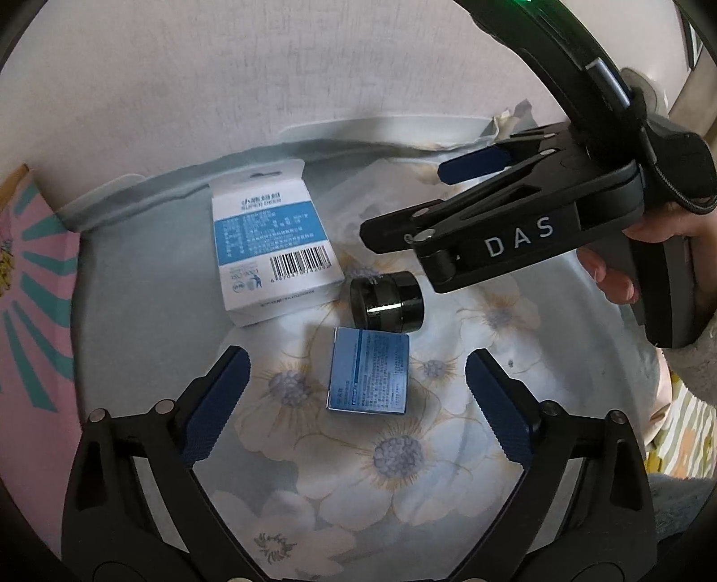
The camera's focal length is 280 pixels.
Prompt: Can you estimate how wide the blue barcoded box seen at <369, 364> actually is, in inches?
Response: 1.7 in

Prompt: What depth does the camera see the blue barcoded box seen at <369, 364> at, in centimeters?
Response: 15.0 cm

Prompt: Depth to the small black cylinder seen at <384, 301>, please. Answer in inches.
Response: 6.3 in

